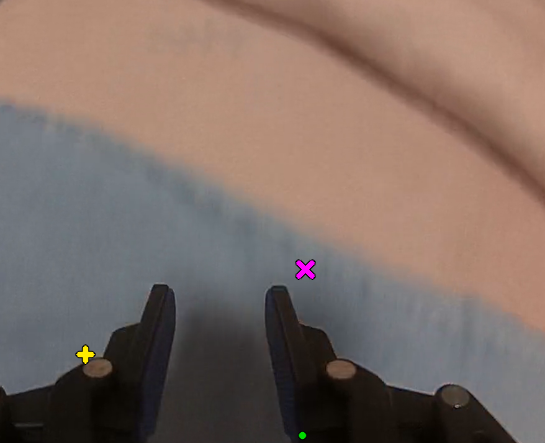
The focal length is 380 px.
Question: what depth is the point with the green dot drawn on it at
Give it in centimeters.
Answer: 7.5

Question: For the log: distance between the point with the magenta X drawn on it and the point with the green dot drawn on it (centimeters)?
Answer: 14.8

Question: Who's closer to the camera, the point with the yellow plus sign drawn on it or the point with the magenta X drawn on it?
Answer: point with the yellow plus sign drawn on it

